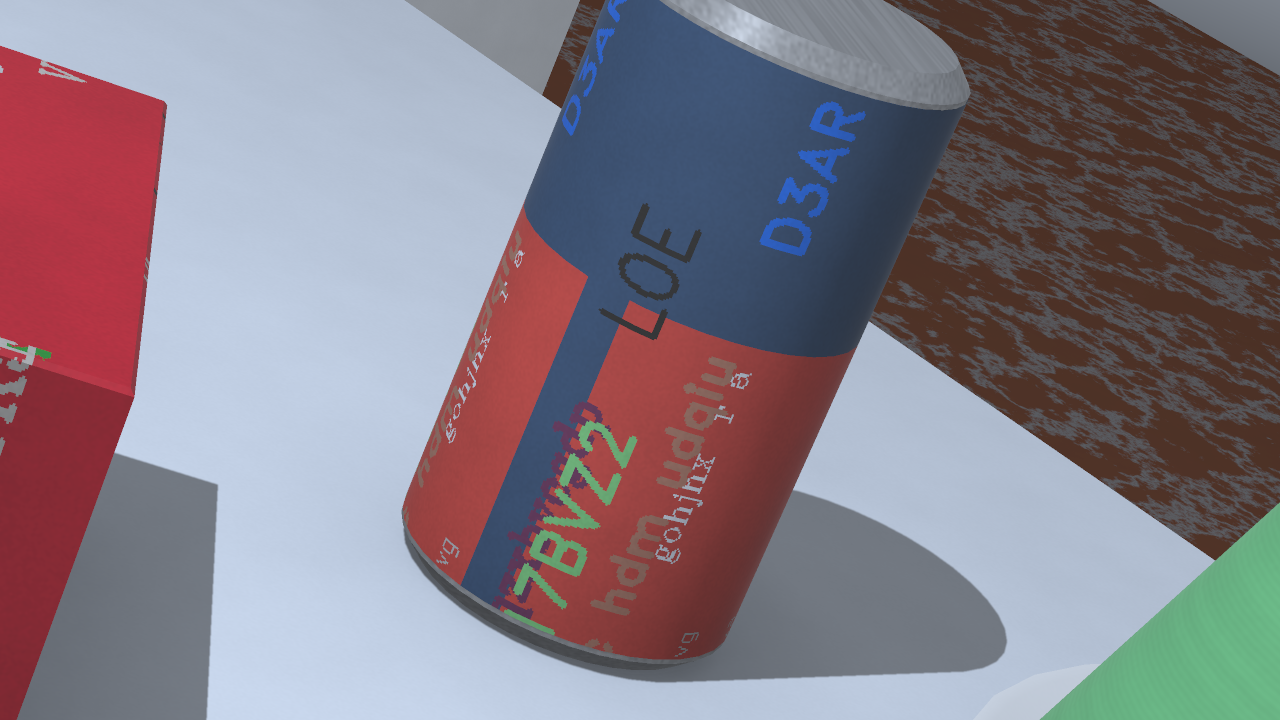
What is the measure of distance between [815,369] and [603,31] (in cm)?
7.0

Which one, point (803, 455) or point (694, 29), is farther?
point (803, 455)

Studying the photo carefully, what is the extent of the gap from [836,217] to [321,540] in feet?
0.373

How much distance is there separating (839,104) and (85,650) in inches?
6.04

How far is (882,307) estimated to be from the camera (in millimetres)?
3320

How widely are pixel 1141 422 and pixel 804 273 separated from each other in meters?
2.807

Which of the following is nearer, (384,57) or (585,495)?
(585,495)

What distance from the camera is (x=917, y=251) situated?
3.563 m

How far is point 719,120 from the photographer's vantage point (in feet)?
1.743

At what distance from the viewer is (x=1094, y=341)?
11.513ft

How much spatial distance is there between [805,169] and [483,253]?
0.748 feet

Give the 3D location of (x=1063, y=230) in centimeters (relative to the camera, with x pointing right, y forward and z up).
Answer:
(52.4, 389.8, 16.0)

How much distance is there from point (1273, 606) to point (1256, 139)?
4.712m

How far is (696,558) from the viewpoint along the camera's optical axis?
56.3cm

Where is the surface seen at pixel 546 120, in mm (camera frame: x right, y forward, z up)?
(-26, 872, 66)

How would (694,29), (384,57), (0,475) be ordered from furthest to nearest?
(384,57), (694,29), (0,475)

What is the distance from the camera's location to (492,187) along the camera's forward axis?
800mm

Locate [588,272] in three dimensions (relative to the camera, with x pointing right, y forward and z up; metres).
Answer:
(-0.009, 0.546, 0.015)

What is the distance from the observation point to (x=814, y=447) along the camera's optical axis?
71.8 centimetres

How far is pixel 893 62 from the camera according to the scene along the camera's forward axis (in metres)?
0.538

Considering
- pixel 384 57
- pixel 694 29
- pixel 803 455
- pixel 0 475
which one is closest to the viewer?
pixel 0 475

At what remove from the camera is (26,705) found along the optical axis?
482mm

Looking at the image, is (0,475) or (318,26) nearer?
(0,475)
